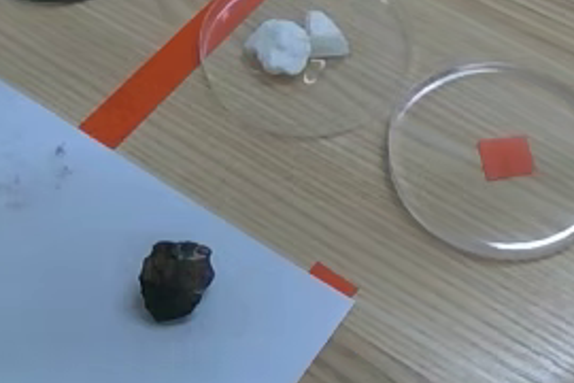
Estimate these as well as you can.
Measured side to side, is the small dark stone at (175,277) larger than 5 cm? No
